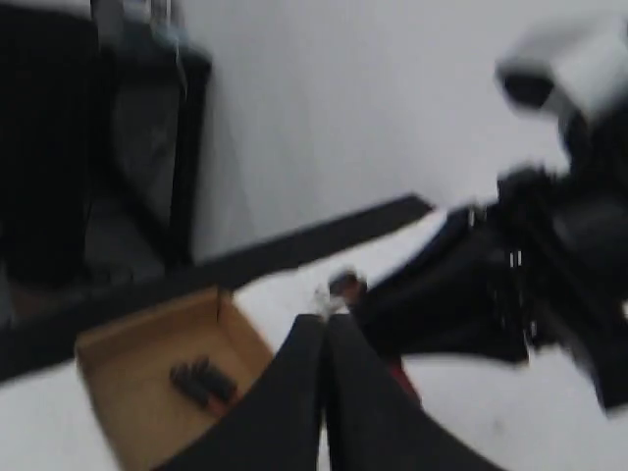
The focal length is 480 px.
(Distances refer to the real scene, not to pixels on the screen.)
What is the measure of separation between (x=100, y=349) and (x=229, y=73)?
34.89 inches

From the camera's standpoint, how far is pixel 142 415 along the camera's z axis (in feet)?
1.380

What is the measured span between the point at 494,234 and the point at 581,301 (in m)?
0.039

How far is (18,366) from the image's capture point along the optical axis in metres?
0.434

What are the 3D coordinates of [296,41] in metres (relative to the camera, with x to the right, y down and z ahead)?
(-0.037, -0.359, 1.011)

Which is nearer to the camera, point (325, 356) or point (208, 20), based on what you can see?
point (325, 356)

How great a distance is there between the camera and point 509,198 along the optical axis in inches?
7.77

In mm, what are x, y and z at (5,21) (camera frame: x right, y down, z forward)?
(-452, -283, 714)

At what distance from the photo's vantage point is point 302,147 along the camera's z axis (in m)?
1.080

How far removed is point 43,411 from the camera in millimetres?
408

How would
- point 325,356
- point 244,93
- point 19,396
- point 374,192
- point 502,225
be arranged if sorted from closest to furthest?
point 325,356
point 502,225
point 19,396
point 374,192
point 244,93

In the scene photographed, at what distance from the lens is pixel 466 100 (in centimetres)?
77.5

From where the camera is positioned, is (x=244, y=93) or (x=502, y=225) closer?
(x=502, y=225)

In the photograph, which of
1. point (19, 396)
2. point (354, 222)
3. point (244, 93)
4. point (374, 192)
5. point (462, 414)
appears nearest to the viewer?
point (19, 396)

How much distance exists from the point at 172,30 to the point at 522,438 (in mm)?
1165

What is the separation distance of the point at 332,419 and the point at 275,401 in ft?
0.077

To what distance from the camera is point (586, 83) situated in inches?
7.28

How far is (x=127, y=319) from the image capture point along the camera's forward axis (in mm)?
502

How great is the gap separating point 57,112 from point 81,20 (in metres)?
0.152

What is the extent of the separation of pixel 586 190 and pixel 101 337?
438 mm

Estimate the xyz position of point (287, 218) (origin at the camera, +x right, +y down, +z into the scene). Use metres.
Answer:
(-0.065, 0.010, 1.174)

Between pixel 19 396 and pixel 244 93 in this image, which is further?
pixel 244 93

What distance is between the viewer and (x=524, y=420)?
1.627ft
